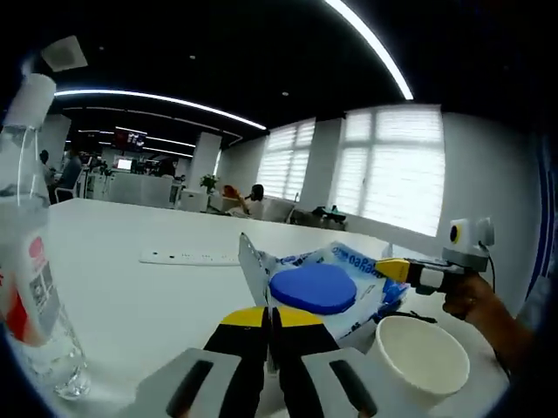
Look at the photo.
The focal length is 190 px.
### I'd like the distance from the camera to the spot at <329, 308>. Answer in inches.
About 5.4 in from the camera.

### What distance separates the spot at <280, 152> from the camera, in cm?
421.9 cm or so.

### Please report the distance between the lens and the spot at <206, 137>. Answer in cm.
It's roughly 493.9 cm from the lens.

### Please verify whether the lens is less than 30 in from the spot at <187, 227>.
Yes.

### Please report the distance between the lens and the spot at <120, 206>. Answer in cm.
Approximately 55.6 cm.

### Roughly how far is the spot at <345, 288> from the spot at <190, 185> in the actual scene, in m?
Around 5.468 m, point to point.

